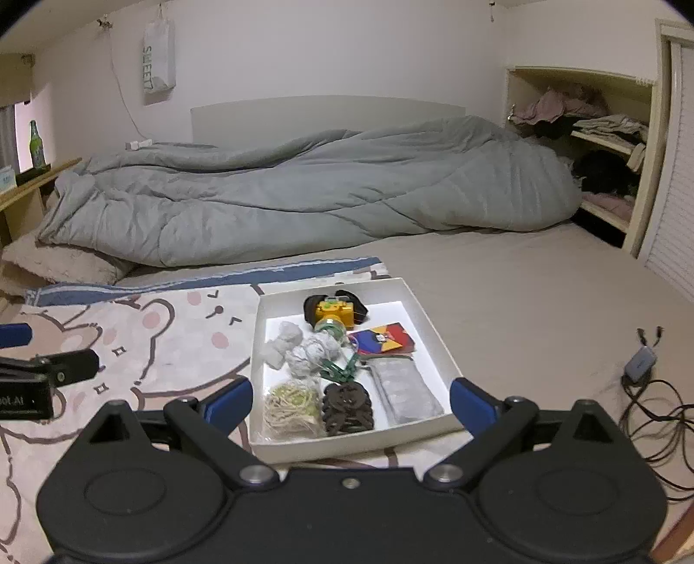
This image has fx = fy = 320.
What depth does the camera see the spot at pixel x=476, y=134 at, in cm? about 107.9cm
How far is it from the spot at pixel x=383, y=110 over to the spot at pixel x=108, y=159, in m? about 1.058m
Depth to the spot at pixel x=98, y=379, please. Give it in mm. about 426mm
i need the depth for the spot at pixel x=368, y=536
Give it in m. about 0.041m
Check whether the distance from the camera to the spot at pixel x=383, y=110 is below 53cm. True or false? false
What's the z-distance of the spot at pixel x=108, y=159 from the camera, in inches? about 30.0in
